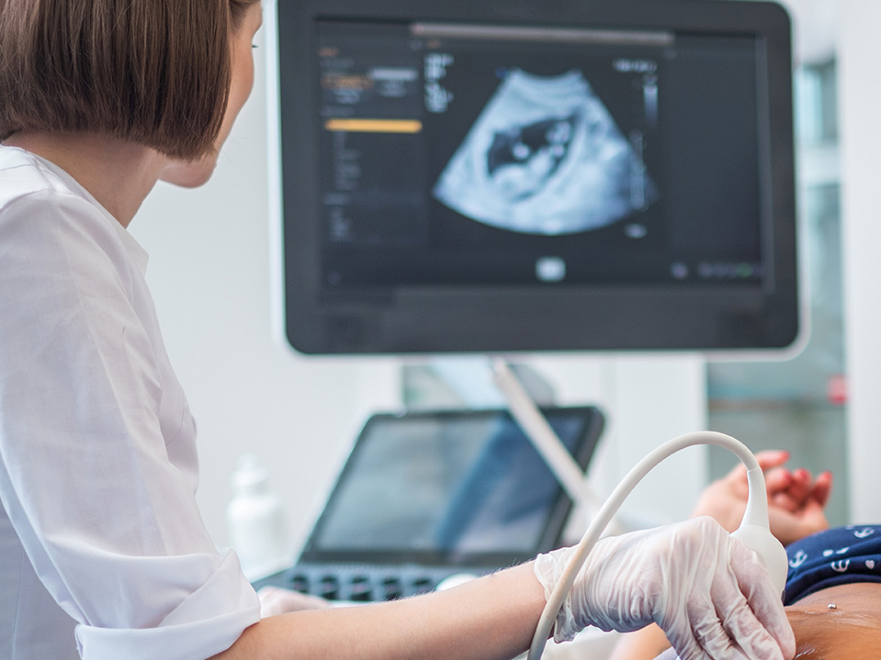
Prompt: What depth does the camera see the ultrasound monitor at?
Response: That's 1300 millimetres.

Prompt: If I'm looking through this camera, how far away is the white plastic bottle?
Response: The white plastic bottle sits about 1465 millimetres away.

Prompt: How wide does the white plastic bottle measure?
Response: The white plastic bottle: about 67 millimetres.

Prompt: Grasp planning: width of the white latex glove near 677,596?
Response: 88 millimetres wide.

